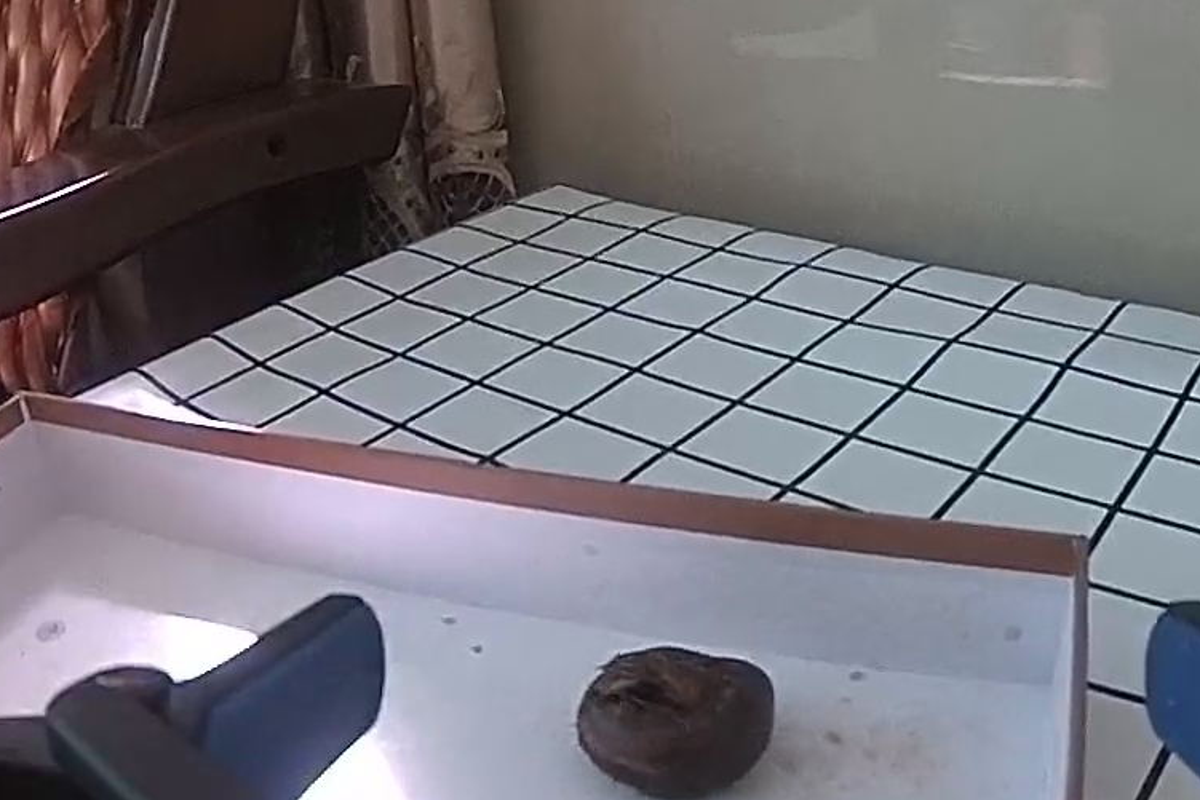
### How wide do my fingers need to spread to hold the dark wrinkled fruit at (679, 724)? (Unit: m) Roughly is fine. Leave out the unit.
0.04

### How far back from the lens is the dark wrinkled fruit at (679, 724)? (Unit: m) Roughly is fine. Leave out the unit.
0.24

